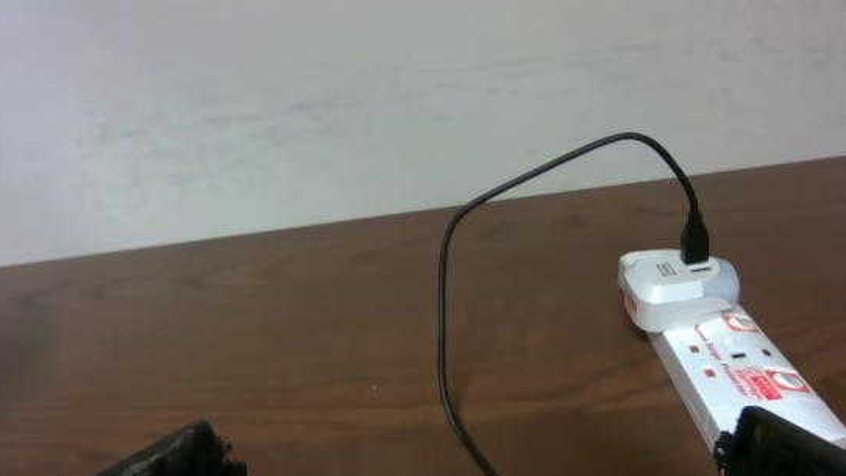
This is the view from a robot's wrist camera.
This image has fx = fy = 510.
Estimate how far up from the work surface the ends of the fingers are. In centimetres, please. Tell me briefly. I'd estimate 16.4 cm.
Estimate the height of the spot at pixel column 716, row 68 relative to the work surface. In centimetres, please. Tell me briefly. It's 11.3 cm up.
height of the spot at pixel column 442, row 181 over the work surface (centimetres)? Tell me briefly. It's 3.1 cm up.
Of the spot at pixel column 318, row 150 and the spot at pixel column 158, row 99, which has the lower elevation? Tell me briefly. The spot at pixel column 318, row 150 is lower.
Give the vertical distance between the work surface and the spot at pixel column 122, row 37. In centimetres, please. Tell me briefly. It's 23.7 cm up.
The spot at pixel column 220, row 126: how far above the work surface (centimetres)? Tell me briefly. Its height is 13.3 cm.
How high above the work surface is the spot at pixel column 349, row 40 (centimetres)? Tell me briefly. Its height is 19.7 cm.
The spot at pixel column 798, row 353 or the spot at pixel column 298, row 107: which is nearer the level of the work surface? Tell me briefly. It's the spot at pixel column 798, row 353.
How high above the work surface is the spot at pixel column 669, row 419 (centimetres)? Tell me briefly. It's 0.0 cm up.
